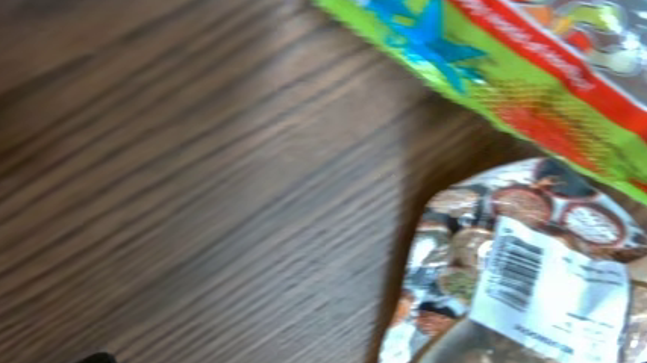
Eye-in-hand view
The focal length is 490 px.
For the spot at (134, 11) and the spot at (64, 319), whose distance to the camera is larger?

The spot at (64, 319) lies farther out.

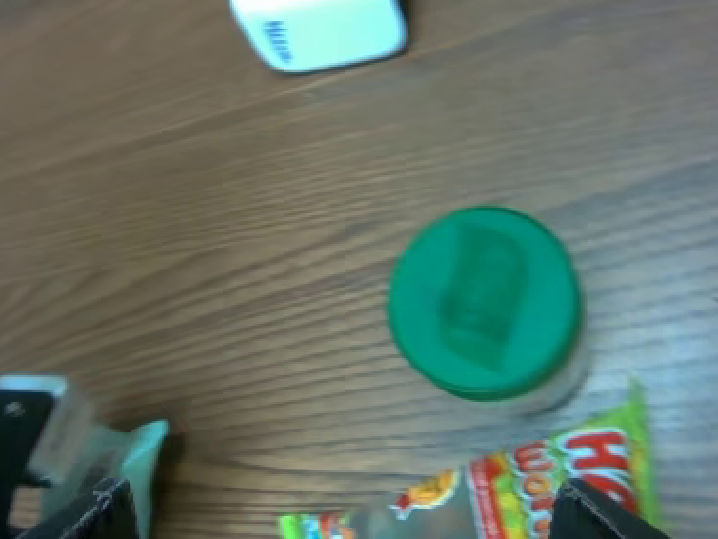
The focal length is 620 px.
For the spot at (587, 134) and the spot at (151, 179), whose distance to the camera is larger?

The spot at (151, 179) lies farther out.

